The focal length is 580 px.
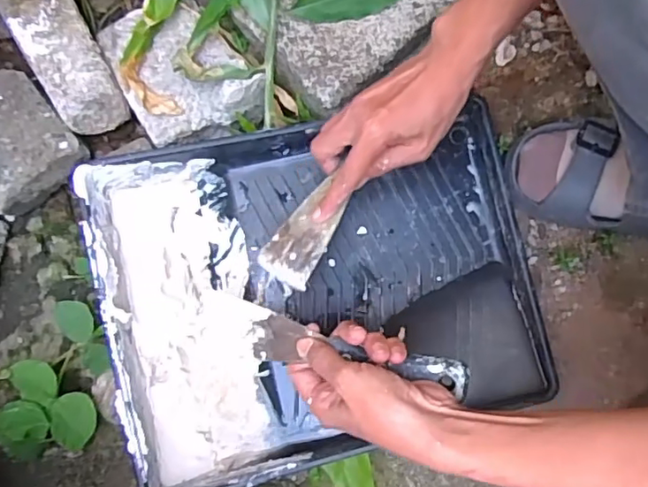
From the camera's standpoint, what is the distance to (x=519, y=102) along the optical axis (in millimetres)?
583

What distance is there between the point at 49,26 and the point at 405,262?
0.396 meters

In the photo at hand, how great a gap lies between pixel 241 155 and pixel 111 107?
147 mm

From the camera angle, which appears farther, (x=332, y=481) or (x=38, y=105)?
(x=38, y=105)

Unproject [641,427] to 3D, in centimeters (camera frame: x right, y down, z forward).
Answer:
(16.2, 9.4, 28.5)

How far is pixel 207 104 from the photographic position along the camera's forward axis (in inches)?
21.52

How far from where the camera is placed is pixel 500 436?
31.9 centimetres

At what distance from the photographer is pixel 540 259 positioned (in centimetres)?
55.2

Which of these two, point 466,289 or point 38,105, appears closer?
point 466,289

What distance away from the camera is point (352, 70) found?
1.660ft

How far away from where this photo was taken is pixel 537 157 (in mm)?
524

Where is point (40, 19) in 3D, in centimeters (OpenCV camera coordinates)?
(-26.4, -20.9, 56.3)

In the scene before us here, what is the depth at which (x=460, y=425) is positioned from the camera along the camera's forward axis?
0.333 m

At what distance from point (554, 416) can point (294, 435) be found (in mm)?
245

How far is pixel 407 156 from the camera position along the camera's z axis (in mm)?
443

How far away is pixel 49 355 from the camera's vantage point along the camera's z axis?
55.5 cm

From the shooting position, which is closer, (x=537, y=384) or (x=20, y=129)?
(x=537, y=384)

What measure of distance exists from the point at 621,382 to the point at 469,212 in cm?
21.2

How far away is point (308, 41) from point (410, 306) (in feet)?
0.826

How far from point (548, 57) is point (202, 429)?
49.6cm

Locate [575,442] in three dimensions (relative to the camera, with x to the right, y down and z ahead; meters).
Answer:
(0.133, 0.105, 0.298)
